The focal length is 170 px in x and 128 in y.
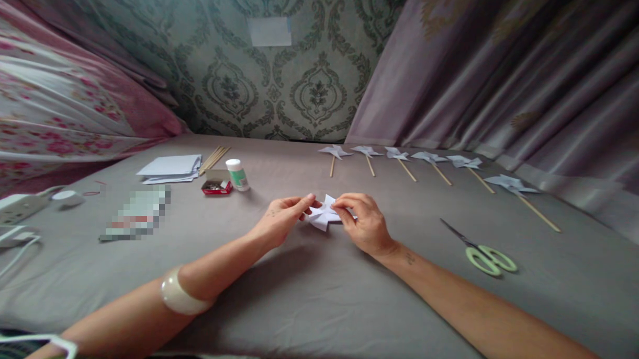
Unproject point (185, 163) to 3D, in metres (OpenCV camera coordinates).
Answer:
(-0.371, -0.057, 0.442)

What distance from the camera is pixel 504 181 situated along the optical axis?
1.744ft

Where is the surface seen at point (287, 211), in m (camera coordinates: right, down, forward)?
(-0.047, 0.063, 0.239)

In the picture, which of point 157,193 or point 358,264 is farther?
point 157,193

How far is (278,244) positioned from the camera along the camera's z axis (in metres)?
0.234

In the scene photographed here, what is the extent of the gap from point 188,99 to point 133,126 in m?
0.290

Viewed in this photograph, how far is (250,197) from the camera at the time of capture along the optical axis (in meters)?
0.377

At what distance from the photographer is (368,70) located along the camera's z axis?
1.989ft

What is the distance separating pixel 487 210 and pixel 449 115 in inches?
17.77

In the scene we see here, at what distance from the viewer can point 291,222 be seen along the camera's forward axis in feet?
0.770

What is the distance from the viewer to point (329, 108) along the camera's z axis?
0.711 meters

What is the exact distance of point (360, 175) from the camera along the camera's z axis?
0.496 m

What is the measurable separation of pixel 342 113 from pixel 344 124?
0.197 feet

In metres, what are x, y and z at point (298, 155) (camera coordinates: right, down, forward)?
(-0.072, -0.109, 0.571)

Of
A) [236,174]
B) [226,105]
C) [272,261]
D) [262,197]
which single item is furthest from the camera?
[226,105]

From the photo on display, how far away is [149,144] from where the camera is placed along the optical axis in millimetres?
561

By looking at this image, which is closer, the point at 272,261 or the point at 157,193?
the point at 272,261

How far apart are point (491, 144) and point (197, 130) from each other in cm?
129.0

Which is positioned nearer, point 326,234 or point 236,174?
point 326,234

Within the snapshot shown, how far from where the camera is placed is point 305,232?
300mm

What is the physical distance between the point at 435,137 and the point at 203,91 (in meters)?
0.961

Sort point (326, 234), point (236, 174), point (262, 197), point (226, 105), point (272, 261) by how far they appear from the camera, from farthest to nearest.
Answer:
1. point (226, 105)
2. point (262, 197)
3. point (236, 174)
4. point (326, 234)
5. point (272, 261)

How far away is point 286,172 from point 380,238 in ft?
1.099
